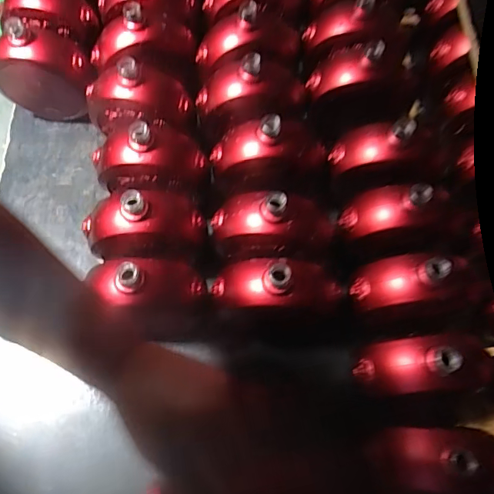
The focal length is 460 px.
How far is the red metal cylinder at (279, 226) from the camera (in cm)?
51.0
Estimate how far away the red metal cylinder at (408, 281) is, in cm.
47.7
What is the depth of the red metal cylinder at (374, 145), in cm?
53.7
